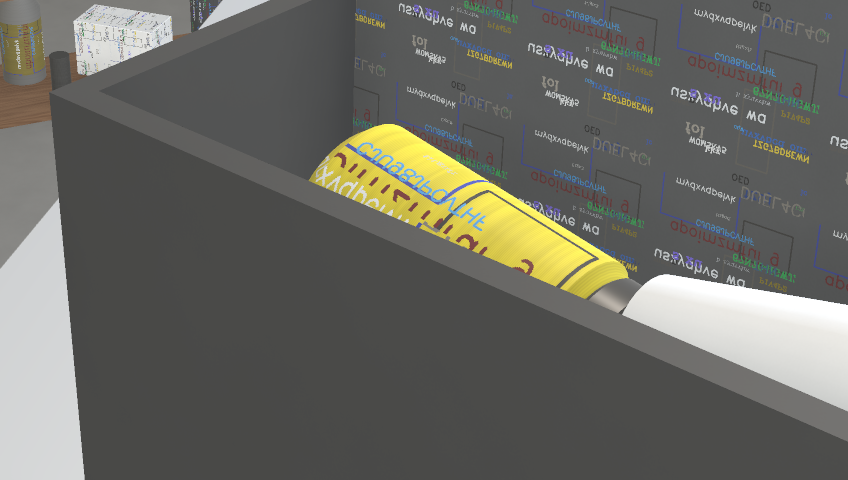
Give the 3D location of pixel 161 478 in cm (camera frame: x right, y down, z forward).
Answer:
(-10.3, 9.3, 74.1)

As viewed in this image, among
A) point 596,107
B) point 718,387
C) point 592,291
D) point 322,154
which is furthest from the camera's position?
point 322,154

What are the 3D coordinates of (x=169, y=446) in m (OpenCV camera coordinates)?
(-0.098, 0.079, 0.729)

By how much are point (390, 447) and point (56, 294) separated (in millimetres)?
393

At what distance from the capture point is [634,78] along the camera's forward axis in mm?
696

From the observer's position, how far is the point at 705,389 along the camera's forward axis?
53.8 centimetres

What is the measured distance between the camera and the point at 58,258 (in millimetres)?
1019

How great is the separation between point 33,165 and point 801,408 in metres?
2.056

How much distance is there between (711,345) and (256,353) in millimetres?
163

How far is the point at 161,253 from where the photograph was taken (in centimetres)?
68.4

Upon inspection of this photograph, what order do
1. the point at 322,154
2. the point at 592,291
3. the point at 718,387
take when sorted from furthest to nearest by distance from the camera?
the point at 322,154 → the point at 592,291 → the point at 718,387

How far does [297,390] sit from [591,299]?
0.108 m

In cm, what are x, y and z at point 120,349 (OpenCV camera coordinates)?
(-11.6, 4.2, 72.5)

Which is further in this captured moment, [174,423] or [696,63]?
[174,423]

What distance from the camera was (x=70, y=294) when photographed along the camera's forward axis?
0.733 metres

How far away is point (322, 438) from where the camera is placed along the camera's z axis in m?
0.664

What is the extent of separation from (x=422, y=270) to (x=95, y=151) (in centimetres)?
15.5

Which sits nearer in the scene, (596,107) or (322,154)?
(596,107)

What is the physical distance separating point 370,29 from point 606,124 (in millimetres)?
118

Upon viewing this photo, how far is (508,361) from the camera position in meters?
0.587

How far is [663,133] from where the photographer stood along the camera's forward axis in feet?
2.281

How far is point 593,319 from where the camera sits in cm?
56.3

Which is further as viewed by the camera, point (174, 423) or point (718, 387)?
point (174, 423)
